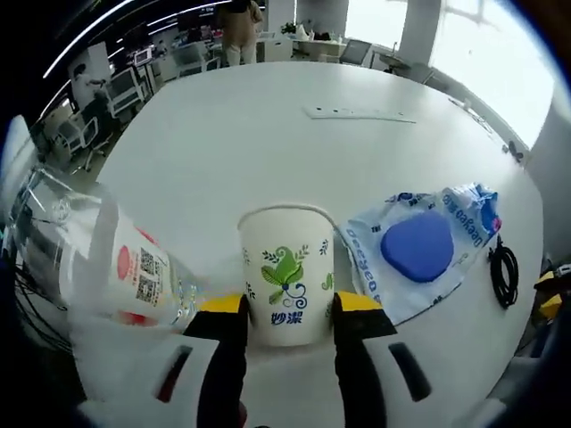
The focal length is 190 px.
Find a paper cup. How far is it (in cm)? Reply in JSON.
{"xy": [286, 240], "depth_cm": 9.6}
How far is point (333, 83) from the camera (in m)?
0.452
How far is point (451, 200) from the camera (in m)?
0.189
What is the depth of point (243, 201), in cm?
19.6
